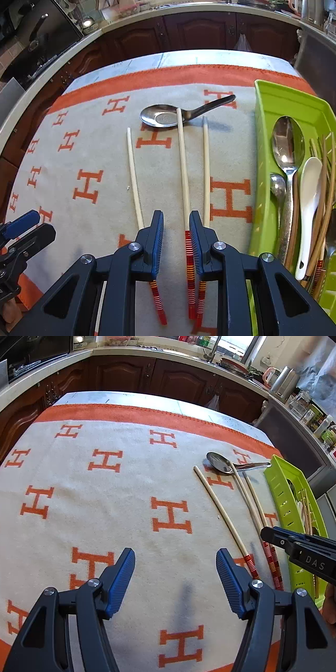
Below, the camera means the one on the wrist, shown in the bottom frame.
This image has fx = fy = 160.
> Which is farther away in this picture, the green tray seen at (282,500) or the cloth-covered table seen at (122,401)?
cloth-covered table
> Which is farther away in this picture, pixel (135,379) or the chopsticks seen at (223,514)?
pixel (135,379)
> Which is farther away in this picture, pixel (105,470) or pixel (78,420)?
pixel (78,420)
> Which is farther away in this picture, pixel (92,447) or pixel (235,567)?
pixel (92,447)
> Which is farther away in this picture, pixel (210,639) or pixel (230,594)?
pixel (210,639)
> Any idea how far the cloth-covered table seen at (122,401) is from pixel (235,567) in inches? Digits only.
16.4
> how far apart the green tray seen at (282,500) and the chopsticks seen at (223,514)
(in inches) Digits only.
5.4
